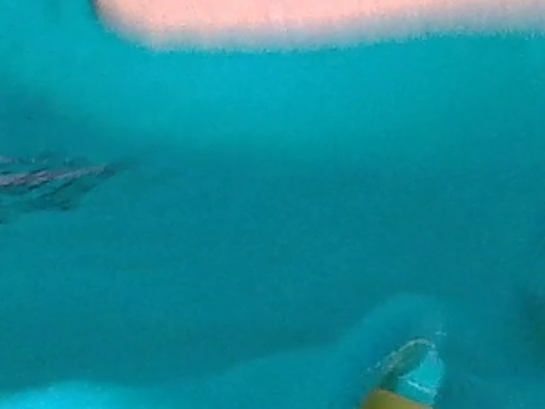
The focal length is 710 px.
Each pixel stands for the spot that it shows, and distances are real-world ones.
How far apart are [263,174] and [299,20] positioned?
0.354 ft

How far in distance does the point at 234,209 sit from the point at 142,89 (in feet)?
0.436

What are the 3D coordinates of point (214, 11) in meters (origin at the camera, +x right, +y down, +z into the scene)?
(-0.038, -0.128, 0.463)

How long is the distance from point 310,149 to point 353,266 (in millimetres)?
82

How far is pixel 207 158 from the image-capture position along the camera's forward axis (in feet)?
1.325

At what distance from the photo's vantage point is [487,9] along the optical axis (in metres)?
0.370

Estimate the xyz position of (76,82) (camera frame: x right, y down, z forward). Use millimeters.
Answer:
(-134, -84, 486)

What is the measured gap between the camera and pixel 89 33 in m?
0.499

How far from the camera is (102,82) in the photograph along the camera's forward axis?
47.5 centimetres

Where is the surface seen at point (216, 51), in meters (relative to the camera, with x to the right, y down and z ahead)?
(-0.035, -0.096, 0.441)

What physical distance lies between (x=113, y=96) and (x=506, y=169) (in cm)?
25.7

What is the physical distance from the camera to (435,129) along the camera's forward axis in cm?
35.4

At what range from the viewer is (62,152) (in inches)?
17.32

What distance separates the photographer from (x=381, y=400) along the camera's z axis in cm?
8.3

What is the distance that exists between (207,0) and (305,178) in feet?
0.553

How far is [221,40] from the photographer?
1.472ft

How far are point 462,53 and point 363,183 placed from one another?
0.087 metres

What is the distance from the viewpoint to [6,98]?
20.00 inches
